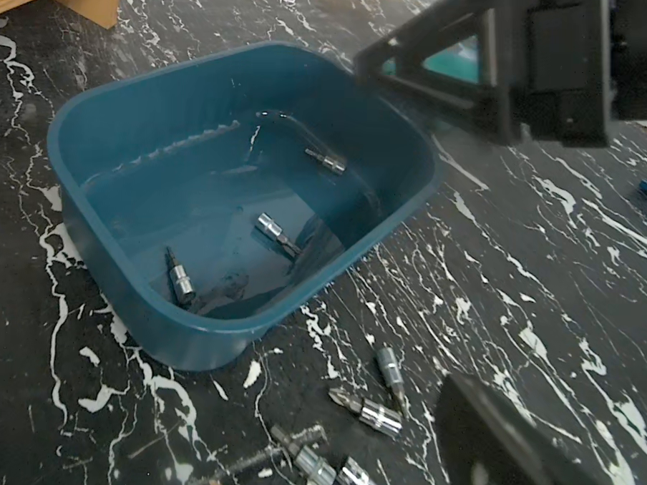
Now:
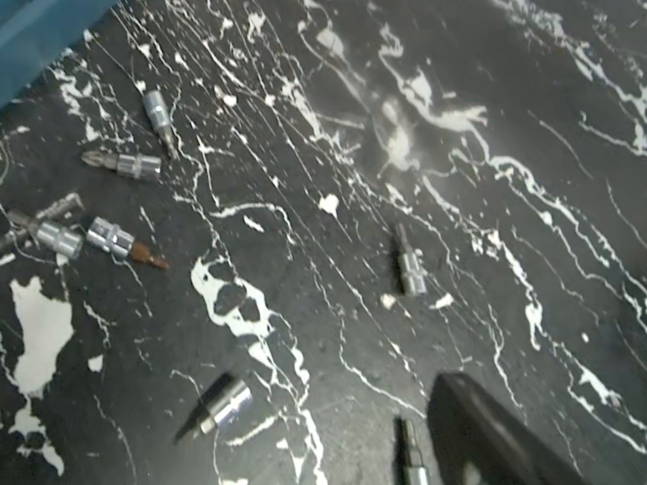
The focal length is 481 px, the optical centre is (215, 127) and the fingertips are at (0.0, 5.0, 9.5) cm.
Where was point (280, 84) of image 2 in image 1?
[491, 372]
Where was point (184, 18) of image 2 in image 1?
[401, 286]
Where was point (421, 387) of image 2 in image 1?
out of view
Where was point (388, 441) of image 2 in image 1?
out of view
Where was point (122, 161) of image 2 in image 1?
[366, 408]
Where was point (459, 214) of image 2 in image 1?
out of view
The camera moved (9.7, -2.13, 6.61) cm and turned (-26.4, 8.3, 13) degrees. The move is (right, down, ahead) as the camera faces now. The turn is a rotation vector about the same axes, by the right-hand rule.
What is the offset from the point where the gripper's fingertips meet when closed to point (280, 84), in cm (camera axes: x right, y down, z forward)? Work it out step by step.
Same point in image 1: (491, 372)
Lens distortion: small
Corrected for the turn = (491, 372) rotated by (26.4, -8.3, -13) degrees = (404, 77)
Disparity in x = 404 - 280 = 124 px
Pixels from centre = 404 - 215 = 189 px
Depth = (focal length · move right - pixels from centre · move ahead) / disparity = (481 · 9.7 - 189 · 6.61) / 124 = (4665.7 - 1249.29) / 124 = 3416.41 / 124 = 27.6 cm
Right of the camera ≈ 3.7 cm
Down from the camera ≈ -2.3 cm
From the fingertips = (right, down, depth) - fingertips = (3.7, -2.3, 27.6) - (0.0, 5.0, 9.5) = (3.7, -7.3, 18.1) cm
Would closing now pinch that exact spot? no
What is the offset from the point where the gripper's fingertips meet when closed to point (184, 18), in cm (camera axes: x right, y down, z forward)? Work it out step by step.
Same point in image 1: (401, 286)
Lens distortion: small
Corrected for the turn = (401, 286) rotated by (26.4, -8.3, -13) degrees = (325, 23)
Disparity in x = 325 - 184 = 141 px
Pixels from centre = 325 - 215 = 110 px
Depth = (focal length · move right - pixels from centre · move ahead) / disparity = (481 · 9.7 - 110 · 6.61) / 141 = (4665.7 - 727.1) / 141 = 3938.6 / 141 = 27.9 cm
Right of the camera ≈ -1.8 cm
Down from the camera ≈ -6.0 cm
From the fingertips = (right, down, depth) - fingertips = (-1.8, -6.0, 27.9) - (0.0, 5.0, 9.5) = (-1.8, -11.0, 18.4) cm
Would closing now pinch that exact spot? no
